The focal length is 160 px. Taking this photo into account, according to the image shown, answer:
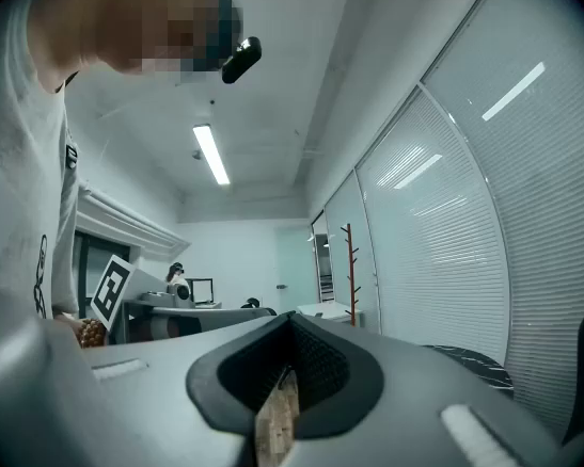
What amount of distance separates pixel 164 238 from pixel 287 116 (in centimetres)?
329.6

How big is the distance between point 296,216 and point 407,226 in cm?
307.6

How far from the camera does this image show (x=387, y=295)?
1.330 metres

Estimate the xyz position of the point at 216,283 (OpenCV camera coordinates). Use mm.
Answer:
(-1748, 1137, 3413)

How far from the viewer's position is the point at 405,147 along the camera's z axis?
107.1 centimetres

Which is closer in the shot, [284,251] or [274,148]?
[274,148]

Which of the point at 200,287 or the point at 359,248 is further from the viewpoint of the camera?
the point at 200,287

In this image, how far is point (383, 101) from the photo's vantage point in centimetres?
116.7

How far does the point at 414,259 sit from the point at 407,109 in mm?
1222

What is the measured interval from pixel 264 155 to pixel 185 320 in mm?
3429

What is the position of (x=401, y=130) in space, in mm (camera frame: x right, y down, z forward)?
(920, -874, 1068)

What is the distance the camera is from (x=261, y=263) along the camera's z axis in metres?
3.646

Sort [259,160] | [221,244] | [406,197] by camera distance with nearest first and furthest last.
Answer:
[406,197]
[259,160]
[221,244]

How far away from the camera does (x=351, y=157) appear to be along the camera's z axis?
1884 mm

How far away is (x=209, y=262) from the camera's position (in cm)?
351.6

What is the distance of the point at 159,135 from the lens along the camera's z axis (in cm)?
203.0

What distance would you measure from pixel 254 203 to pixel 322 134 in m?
2.286

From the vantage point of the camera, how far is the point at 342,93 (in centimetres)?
184.1

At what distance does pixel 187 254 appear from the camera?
11.481 ft

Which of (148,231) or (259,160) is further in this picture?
(259,160)

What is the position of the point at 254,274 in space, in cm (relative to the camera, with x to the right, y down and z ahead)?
(-85.8, 94.1, 356.6)

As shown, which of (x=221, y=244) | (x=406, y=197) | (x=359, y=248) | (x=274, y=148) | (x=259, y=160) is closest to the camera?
(x=406, y=197)

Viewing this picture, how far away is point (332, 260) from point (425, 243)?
1805 millimetres
